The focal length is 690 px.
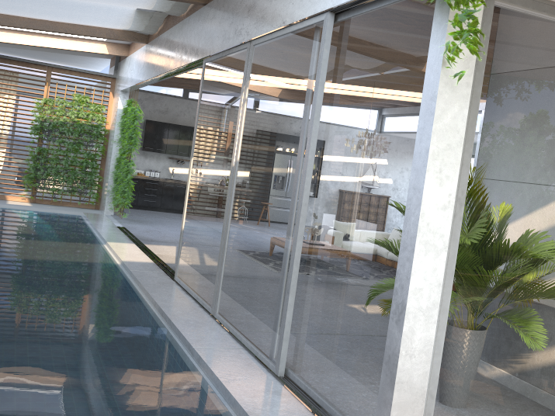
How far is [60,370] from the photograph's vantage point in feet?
16.1

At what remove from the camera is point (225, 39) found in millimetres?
7540

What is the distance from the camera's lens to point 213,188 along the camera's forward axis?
741 centimetres

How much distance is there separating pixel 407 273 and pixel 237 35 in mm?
4220

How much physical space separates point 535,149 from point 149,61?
9237 mm

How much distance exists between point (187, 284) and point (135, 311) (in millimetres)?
1119

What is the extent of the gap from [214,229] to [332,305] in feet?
9.11

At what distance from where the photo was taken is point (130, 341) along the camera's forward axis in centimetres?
585

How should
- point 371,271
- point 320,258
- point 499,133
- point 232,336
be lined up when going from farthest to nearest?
point 232,336 → point 320,258 → point 371,271 → point 499,133

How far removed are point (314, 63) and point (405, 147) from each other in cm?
147

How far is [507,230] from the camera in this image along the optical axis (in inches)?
152

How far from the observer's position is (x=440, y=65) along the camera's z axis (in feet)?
11.6

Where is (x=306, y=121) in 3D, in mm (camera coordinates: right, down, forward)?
(223, -653, 5177)

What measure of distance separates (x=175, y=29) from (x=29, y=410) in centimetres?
723

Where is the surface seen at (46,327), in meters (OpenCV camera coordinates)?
(-1.95, 1.01, 5.95)

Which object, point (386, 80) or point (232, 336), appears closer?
point (386, 80)

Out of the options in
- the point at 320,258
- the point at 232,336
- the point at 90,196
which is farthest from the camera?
the point at 90,196

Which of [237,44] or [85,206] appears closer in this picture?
[237,44]

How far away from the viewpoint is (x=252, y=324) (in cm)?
580

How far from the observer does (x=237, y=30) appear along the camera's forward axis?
713cm

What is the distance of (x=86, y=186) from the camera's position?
16.0 metres

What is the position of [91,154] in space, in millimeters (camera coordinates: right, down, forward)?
(-4227, -1211, 15871)
